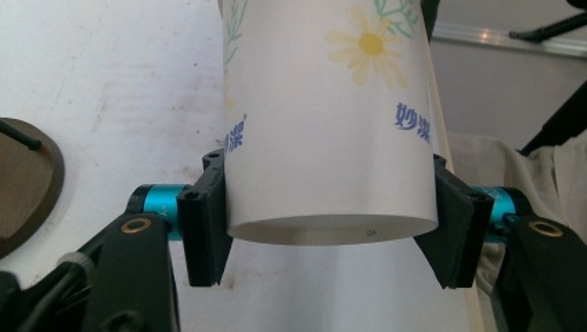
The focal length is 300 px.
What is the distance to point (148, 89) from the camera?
24.3cm

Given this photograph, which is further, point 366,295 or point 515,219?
point 366,295

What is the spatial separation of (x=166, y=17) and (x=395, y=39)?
286 millimetres

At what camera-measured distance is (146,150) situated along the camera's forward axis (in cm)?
21.8

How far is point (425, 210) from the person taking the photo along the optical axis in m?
0.063

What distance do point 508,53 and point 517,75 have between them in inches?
4.28

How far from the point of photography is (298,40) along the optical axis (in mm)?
59

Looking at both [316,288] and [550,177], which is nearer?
[316,288]

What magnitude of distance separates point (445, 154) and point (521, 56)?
3.905ft

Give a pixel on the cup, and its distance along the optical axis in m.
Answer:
[328, 132], 0.055 m

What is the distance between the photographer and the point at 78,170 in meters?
0.209

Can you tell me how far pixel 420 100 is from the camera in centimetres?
6.4

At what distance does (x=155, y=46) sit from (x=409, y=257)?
0.872 ft

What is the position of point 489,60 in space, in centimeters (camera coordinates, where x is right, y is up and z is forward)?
(70.7, 38.3, 107.7)

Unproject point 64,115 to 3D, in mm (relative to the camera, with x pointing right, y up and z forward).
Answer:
(-177, 39, 230)

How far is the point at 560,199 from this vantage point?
33.4 cm

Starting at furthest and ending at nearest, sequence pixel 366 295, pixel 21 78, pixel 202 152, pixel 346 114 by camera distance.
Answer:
pixel 21 78 → pixel 202 152 → pixel 366 295 → pixel 346 114

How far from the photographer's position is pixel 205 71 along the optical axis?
25.3 cm
